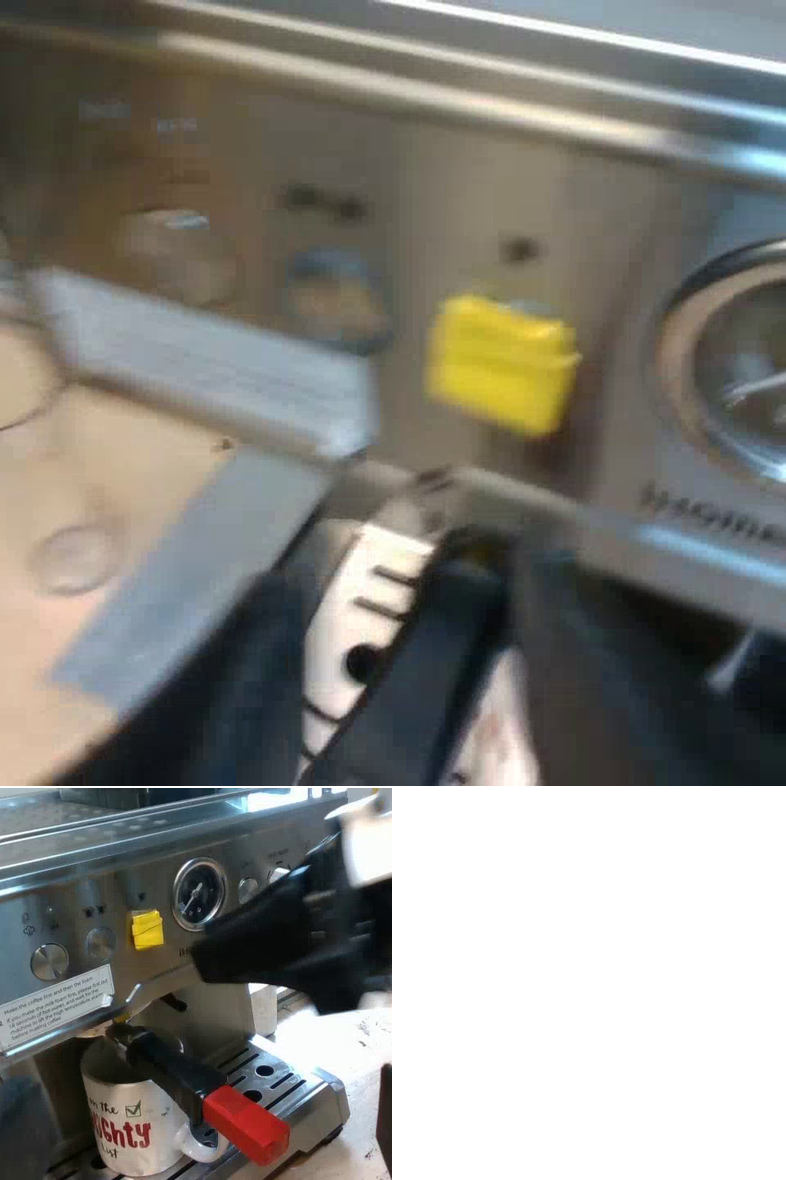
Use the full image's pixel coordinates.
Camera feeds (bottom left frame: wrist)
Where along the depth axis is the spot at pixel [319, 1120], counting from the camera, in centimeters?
approximately 46.4 cm
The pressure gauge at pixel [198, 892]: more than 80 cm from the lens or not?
no
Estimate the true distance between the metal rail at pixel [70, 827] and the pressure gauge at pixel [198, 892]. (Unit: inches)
approximately 3.4 in
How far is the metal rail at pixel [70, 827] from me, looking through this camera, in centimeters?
approximately 25.1 cm
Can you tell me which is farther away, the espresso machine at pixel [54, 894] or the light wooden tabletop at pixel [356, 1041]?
the light wooden tabletop
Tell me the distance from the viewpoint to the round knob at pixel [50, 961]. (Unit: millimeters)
approximately 251 mm
